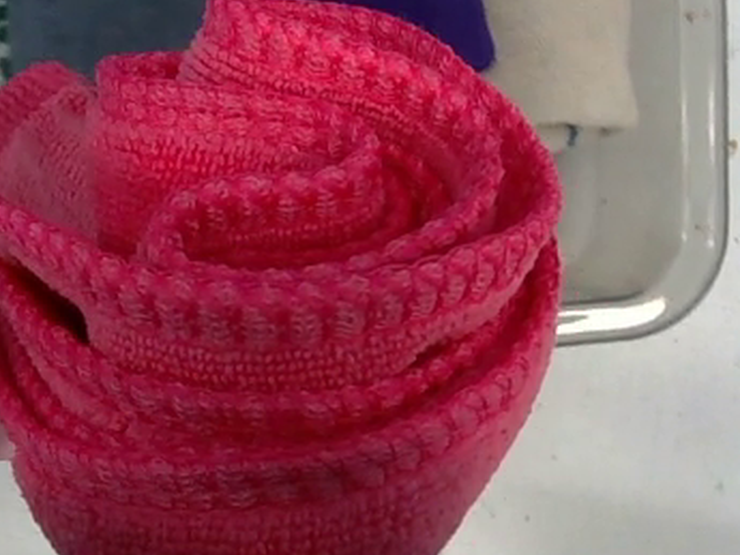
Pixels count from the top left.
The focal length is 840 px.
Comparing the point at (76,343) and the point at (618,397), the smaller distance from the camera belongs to the point at (76,343).
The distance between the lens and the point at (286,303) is 0.067 m.
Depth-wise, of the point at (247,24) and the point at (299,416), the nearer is the point at (299,416).
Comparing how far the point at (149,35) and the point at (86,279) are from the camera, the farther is the point at (149,35).
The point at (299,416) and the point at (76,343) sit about 0.021 m from each other.
